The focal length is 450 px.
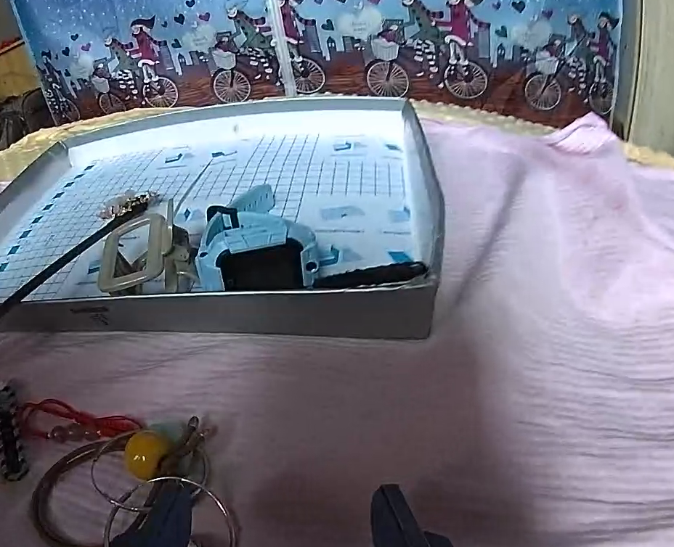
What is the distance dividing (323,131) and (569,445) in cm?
31.3

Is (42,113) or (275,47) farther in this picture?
(42,113)

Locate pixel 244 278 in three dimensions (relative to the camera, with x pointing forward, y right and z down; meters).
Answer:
(0.195, -0.041, 0.002)

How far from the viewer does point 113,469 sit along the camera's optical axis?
0.460 ft

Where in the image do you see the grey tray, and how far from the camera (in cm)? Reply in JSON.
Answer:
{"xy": [216, 315], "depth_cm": 19.2}

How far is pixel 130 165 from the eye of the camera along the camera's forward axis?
372 mm

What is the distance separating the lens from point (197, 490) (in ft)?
0.433

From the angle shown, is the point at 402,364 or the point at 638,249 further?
the point at 638,249

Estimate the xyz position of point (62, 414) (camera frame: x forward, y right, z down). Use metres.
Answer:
(0.165, -0.123, 0.058)

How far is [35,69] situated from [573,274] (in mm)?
1395

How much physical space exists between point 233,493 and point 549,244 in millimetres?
189

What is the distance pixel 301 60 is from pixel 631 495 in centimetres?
99.6

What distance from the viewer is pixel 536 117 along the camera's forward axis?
0.918 m

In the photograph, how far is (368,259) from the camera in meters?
0.241

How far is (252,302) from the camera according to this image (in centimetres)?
18.4

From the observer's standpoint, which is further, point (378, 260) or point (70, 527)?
point (378, 260)

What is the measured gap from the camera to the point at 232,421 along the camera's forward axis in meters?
0.160

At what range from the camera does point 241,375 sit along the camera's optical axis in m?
0.179
